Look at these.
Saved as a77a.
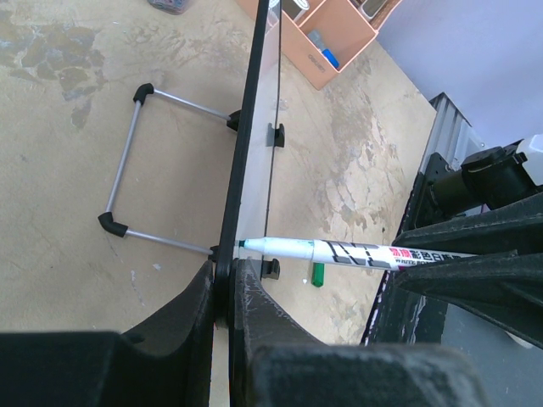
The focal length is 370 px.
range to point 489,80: 73.0 centimetres
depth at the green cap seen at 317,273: 40.6 centimetres
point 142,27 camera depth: 39.2 centimetres
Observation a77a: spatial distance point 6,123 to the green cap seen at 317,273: 32.4 centimetres
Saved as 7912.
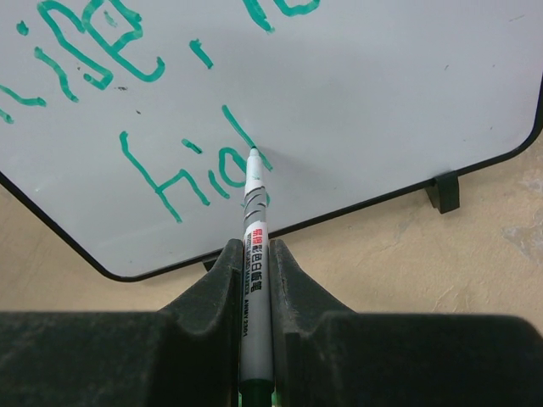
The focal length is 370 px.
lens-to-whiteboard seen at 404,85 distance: 19.1 centimetres
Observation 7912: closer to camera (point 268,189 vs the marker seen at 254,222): the marker seen at 254,222
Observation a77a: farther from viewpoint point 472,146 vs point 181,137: point 472,146
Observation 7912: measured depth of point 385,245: 26.3 centimetres
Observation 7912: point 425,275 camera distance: 25.6 centimetres
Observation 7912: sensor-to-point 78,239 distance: 23.2 centimetres
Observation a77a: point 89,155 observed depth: 30.7 centimetres
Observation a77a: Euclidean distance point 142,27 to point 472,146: 67.3 centimetres
